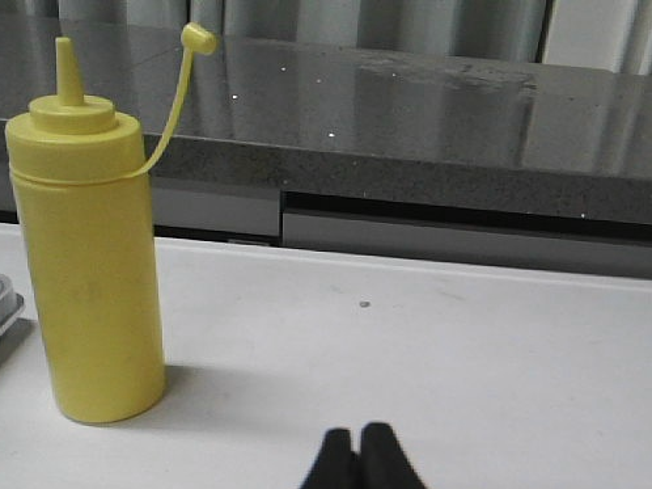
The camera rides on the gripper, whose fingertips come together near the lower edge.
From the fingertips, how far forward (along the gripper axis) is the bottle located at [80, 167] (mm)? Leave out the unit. 200
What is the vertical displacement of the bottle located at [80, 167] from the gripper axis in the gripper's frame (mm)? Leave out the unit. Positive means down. -23
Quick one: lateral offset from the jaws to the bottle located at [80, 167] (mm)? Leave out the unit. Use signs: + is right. -131
